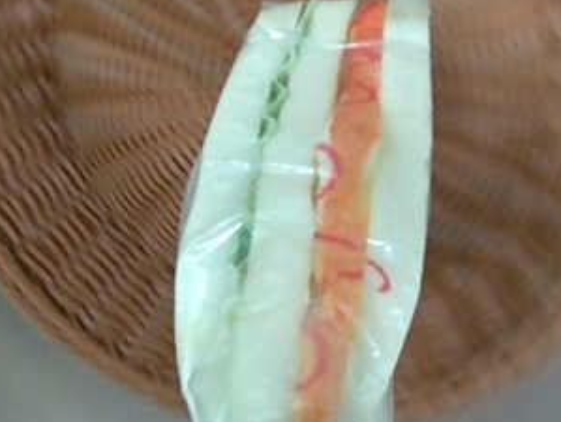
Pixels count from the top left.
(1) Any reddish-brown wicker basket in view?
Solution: Yes.
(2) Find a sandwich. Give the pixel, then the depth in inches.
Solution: (306, 271), 6 inches
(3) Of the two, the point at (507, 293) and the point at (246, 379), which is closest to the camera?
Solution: The point at (246, 379).
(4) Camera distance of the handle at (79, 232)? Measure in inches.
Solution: Not found.
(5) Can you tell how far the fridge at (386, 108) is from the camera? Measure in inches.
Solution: No fridge visible.
